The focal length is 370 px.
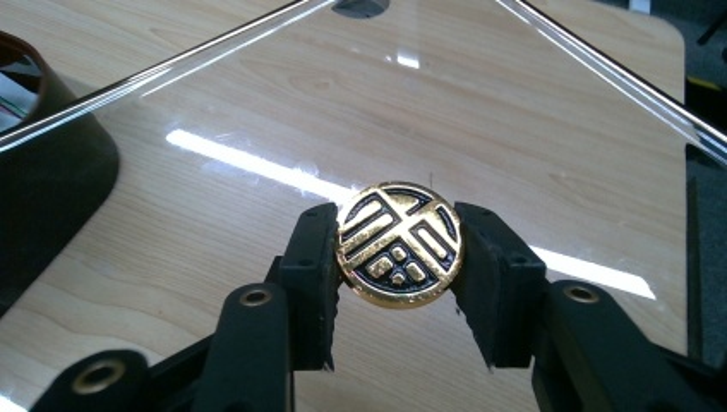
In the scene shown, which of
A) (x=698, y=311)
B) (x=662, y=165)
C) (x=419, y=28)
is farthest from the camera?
(x=419, y=28)

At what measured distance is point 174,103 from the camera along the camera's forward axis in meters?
0.240

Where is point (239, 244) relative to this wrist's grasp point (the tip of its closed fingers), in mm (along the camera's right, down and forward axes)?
(-74, 12, 86)

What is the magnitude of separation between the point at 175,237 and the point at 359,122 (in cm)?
12.7

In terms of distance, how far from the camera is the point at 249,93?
246 millimetres

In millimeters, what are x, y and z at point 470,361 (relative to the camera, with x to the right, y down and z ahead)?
(52, 74, 178)

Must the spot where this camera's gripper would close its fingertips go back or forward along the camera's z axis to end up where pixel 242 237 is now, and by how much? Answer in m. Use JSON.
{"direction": "forward", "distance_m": 0.088}

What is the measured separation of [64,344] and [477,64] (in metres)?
0.296

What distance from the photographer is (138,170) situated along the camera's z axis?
21.5 cm

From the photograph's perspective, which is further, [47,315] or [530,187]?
[530,187]

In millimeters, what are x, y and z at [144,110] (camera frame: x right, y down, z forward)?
(-139, -62, 236)

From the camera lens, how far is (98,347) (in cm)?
17.2

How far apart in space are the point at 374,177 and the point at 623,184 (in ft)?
0.508

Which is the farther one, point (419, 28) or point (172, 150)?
point (419, 28)

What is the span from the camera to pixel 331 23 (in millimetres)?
283

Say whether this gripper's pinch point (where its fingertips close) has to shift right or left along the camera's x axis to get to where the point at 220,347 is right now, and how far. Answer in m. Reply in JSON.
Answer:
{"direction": "left", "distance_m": 0.030}

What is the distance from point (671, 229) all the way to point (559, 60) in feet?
0.461

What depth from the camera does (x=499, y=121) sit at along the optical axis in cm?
24.6

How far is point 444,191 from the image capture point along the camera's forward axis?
22.0 cm

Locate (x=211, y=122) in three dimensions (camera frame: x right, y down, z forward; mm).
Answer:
(-95, -53, 234)

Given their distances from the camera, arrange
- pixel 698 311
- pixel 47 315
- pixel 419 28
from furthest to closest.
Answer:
pixel 419 28 > pixel 698 311 > pixel 47 315

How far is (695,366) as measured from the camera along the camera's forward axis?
6.0 centimetres

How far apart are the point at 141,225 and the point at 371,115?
0.149 meters

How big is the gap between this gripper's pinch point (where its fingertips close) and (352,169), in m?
0.116

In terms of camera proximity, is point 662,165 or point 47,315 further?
point 662,165

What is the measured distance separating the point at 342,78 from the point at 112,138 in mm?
150

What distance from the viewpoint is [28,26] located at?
265mm
